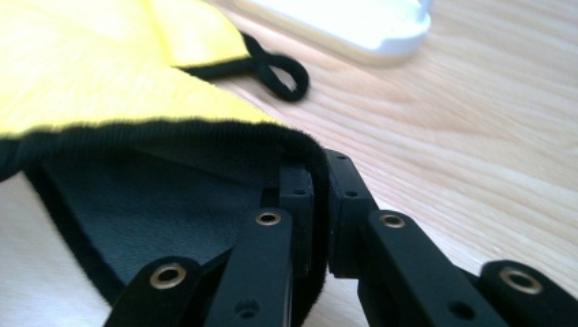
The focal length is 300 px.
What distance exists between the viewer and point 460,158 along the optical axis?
17.1cm

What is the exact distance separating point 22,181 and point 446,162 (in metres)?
0.214

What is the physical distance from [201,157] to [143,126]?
36 millimetres

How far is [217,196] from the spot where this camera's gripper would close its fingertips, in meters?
0.041

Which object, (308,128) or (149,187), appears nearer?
(149,187)

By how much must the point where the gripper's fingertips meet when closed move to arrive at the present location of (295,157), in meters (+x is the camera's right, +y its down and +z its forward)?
(-0.007, -0.008, -0.016)

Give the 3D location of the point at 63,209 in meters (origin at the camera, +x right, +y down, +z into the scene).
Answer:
(-0.090, 0.018, 0.118)

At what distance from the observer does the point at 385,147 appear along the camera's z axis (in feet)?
0.562

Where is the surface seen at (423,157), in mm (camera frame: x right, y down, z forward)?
(77, -3, 169)

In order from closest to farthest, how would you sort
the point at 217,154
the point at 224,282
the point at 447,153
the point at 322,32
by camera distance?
the point at 224,282 → the point at 217,154 → the point at 447,153 → the point at 322,32

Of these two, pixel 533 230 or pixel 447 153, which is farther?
pixel 447 153

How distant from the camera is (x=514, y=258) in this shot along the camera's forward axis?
0.139 meters

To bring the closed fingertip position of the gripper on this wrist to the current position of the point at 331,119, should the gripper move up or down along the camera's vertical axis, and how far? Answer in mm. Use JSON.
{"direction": "up", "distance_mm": 33}

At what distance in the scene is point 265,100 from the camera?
0.187 m

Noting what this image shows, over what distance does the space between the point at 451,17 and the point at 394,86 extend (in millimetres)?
121

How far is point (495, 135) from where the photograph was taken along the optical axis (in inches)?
7.19

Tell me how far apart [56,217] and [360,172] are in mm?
140

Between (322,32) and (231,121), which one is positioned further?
(322,32)

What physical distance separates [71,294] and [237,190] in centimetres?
7.9

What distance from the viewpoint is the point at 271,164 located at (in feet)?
0.393

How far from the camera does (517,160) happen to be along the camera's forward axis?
17.3 centimetres

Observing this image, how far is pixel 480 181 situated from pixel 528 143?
0.166 feet

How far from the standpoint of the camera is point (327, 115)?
0.183m

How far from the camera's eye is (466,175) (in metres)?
0.164

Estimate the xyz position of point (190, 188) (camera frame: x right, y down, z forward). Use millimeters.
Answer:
(-42, 11, 127)

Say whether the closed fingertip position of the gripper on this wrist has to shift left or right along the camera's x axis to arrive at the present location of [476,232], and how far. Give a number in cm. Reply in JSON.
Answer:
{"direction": "right", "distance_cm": 8.4}

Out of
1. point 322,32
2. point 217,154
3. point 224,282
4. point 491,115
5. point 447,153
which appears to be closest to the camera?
point 224,282
